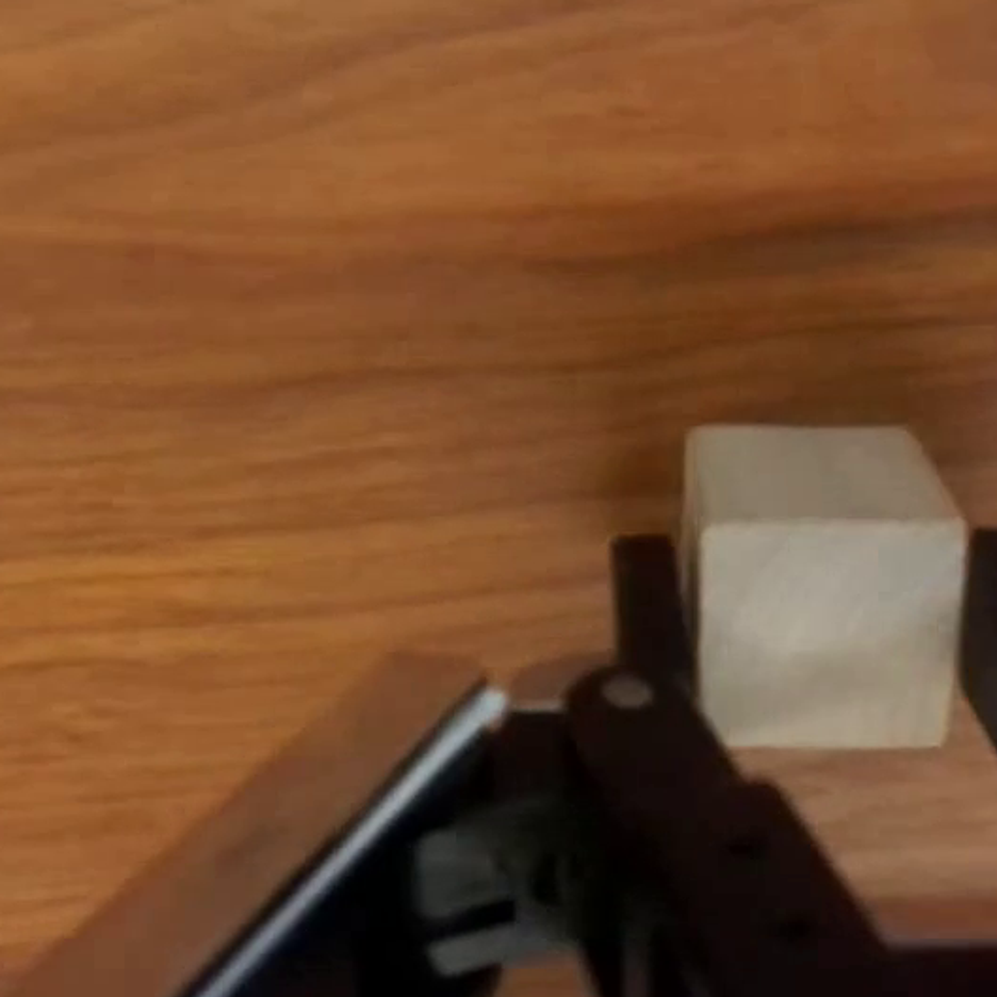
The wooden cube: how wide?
Side to side, the width of the wooden cube is about 3 cm.
